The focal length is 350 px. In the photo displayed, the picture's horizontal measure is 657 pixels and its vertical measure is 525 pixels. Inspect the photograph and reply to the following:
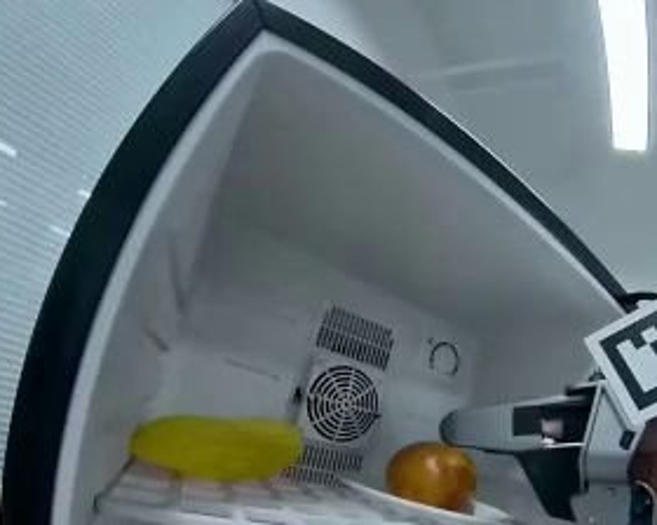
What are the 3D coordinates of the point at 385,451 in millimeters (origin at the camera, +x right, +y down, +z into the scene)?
(57, 205, 349)

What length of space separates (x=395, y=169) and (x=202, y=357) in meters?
0.23

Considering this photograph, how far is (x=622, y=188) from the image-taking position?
2395mm

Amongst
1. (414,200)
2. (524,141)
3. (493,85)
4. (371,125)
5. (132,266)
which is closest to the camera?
(132,266)

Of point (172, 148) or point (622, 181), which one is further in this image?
point (622, 181)

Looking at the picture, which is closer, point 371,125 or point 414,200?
point 371,125

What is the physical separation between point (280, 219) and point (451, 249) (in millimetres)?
145

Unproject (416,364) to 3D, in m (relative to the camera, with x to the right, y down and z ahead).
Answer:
(0.101, 0.116, 0.395)

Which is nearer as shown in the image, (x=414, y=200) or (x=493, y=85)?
(x=414, y=200)

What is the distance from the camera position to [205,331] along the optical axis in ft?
1.07

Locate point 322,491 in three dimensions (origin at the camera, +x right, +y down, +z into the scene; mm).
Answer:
(-14, 191, 263)

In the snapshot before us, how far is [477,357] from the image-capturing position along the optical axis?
421mm

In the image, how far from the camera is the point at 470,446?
0.668 ft

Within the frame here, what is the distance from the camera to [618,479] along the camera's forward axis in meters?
0.12

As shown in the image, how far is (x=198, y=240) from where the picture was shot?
264mm

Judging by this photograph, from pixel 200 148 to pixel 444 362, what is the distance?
35.5 cm

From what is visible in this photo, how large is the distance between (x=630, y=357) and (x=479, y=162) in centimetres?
15.1

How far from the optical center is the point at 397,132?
0.688ft

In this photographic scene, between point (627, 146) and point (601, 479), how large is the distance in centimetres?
218.3

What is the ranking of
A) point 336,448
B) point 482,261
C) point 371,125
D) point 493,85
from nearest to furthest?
point 371,125, point 482,261, point 336,448, point 493,85

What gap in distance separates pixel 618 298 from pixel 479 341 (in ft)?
0.63

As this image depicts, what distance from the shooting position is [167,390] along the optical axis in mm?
298

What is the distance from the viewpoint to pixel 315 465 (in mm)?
313
